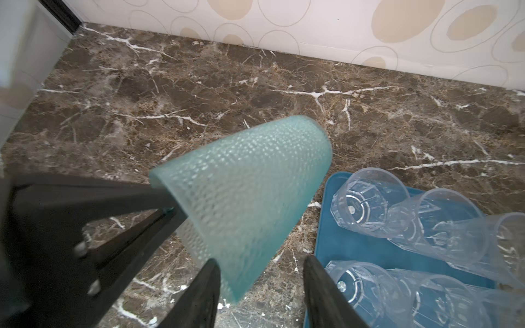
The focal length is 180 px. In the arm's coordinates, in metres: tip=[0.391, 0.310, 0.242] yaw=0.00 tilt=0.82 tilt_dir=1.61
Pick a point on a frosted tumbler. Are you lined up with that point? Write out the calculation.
Frosted tumbler: pixel (372, 189)
Going straight down, the gripper lands at: (262, 267)
Offset right in the image ≈ 0.163 m
Offset up in the image ≈ 0.079 m
Image right, in the arm's axes = (cos(yaw), sin(yaw)) = (cos(0.00), sin(0.00)) = (1.000, 0.000)
Image up, in the arm's axes = (-sin(yaw), cos(yaw)) = (0.000, 1.000)
Move = offset right * image right + offset up * image up = 0.163 * (1.000, 0.000) + 0.079 * (0.000, 1.000) = (0.163, 0.079) m
Target = tip + move = (0.391, 0.310) + (0.163, 0.079) = (0.554, 0.389) m
Length of the move = sqrt(0.163^2 + 0.079^2) = 0.181 m
Lined up (within 0.02 m)? 0.181 >= 0.02, so no
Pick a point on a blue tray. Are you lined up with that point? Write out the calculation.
Blue tray: pixel (340, 244)
Going straight down, the gripper lands at: (262, 267)
Offset right in the image ≈ 0.119 m
Offset up in the image ≈ 0.004 m
Image right, in the arm's axes = (cos(yaw), sin(yaw)) = (cos(0.00), sin(0.00)) = (1.000, 0.000)
Image up, in the arm's axes = (-sin(yaw), cos(yaw)) = (0.000, 1.000)
Move = offset right * image right + offset up * image up = 0.119 * (1.000, 0.000) + 0.004 * (0.000, 1.000) = (0.119, 0.004) m
Target = tip + move = (0.391, 0.310) + (0.119, 0.004) = (0.510, 0.314) m
Length of the move = sqrt(0.119^2 + 0.004^2) = 0.119 m
Lined up (within 0.02 m)? 0.119 >= 0.02, so no
